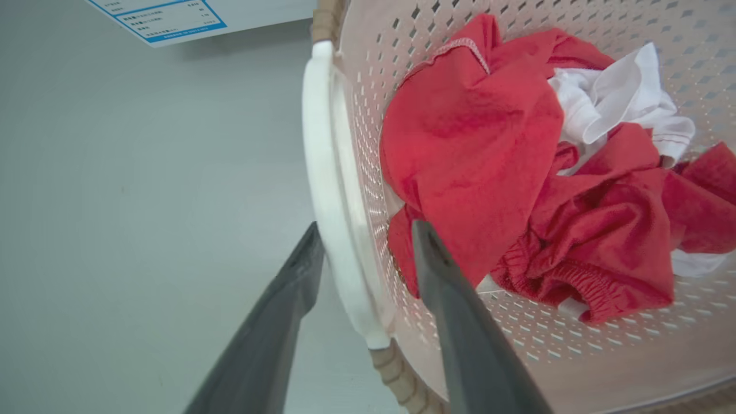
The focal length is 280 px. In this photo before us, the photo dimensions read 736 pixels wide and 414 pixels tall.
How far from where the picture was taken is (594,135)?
0.556 feet

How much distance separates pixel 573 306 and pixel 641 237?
57 mm

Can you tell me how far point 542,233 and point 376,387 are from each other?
18.8 centimetres

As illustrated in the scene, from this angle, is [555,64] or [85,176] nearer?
[555,64]

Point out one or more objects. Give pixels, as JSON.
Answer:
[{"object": "blue-bordered label", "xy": [167, 17]}]

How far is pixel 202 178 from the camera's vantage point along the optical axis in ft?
0.85

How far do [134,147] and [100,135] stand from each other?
0.04 metres

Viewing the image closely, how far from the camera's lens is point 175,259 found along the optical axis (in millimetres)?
257

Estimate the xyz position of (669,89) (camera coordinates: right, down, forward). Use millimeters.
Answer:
(225, -97, 197)

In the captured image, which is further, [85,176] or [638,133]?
[85,176]

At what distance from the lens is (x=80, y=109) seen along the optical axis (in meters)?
0.25

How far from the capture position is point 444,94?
171 mm

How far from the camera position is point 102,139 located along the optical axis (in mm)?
253

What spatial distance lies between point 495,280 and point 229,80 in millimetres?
288

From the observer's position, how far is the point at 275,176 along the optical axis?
0.26 meters

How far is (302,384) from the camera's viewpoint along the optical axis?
248 mm

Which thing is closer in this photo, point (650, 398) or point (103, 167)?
point (650, 398)

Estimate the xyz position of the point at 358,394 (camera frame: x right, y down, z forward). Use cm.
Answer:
(-0.9, 15.9, 25.3)
